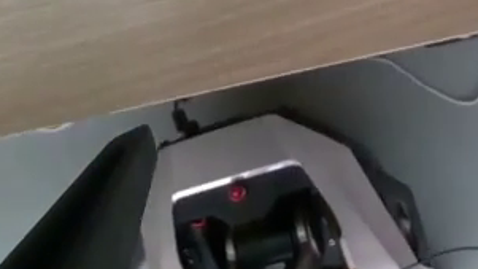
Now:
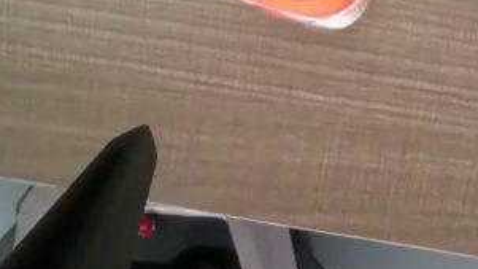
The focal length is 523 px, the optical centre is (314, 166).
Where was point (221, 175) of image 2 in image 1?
[418, 17]
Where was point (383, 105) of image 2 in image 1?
out of view
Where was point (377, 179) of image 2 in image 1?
out of view
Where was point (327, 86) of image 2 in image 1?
out of view
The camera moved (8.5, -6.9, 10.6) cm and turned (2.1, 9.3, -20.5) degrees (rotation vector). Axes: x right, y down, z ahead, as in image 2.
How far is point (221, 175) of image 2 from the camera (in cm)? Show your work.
In image 1: (418, 17)
Lens distortion: small
Corrected for the turn = (418, 17) rotated by (-2.1, -9.3, 20.5) degrees = (373, 70)
Parallax in x = 373 - 221 = 152 px
Pixels from centre = 373 - 314 = 59 px
Depth = (focal length * move right - pixels from centre * move ahead) / parallax = (523 * 8.5 - 59 * 10.6) / 152 = (4445.5 - 625.4) / 152 = 3820.1 / 152 = 25.1 cm
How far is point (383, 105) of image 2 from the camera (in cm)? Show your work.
In image 1: out of view, so can't triangulate
Estimated depth: about 23.9 cm
